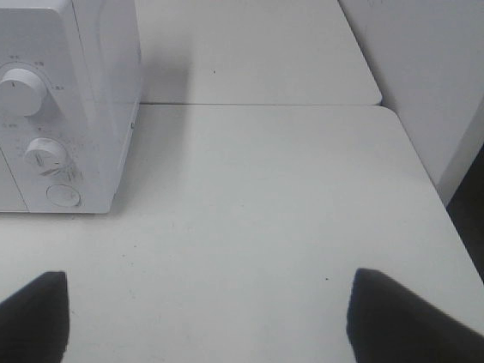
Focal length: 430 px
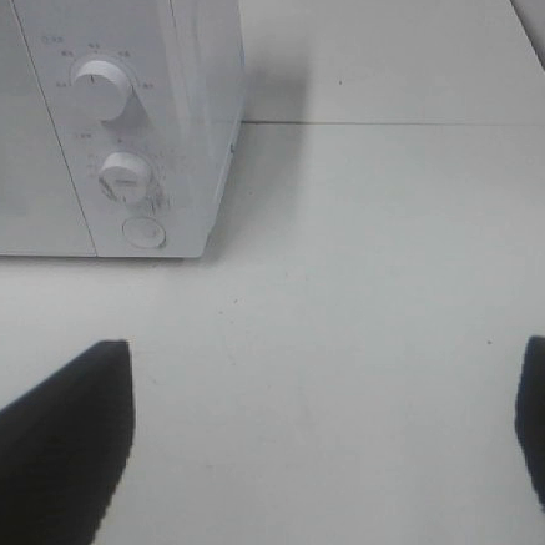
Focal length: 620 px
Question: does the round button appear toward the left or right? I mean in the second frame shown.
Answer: left

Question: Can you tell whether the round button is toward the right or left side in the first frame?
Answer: left

